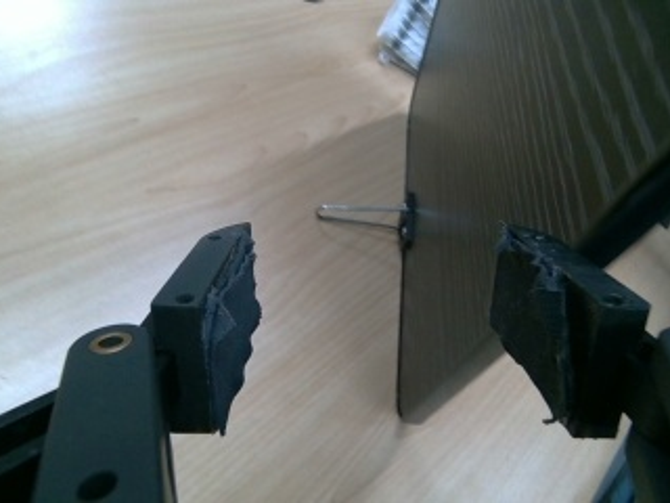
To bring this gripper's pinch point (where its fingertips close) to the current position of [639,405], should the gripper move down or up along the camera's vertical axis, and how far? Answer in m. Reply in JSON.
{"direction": "down", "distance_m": 0.022}

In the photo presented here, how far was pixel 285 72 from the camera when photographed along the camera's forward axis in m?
0.41

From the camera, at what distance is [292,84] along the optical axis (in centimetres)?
40.2

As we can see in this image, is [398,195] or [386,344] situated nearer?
[386,344]

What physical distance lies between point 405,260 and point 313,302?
84mm

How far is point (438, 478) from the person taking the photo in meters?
0.29

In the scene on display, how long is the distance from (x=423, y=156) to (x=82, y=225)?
241 millimetres

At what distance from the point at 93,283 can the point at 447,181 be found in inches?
8.53

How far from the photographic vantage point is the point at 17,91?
0.983ft

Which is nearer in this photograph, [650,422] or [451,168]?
[650,422]

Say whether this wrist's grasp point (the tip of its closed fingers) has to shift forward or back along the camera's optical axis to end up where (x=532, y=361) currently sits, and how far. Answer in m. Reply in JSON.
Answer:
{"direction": "back", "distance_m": 0.022}

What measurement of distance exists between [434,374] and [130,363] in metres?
0.20

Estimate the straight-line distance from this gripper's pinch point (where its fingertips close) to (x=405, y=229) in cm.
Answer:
24.7

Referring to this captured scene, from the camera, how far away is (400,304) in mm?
335

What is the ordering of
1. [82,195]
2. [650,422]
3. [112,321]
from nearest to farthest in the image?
[650,422] → [112,321] → [82,195]

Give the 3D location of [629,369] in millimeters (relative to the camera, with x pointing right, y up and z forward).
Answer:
(47, -19, 73)

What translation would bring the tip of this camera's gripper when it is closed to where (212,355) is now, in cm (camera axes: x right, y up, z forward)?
(-2.9, -1.6, -3.5)

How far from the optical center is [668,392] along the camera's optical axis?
63 mm

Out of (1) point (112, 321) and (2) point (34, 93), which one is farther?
(2) point (34, 93)

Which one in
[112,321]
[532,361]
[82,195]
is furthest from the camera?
[82,195]

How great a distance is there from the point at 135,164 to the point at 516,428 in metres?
0.33

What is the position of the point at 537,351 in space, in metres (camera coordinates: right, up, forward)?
(0.039, -0.019, 0.087)

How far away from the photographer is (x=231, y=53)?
1.286 ft

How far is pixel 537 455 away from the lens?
1.059 ft

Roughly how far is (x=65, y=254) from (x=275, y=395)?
0.15 m

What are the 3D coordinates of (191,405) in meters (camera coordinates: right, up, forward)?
(-0.024, -0.026, 0.076)

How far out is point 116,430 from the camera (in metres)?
0.05
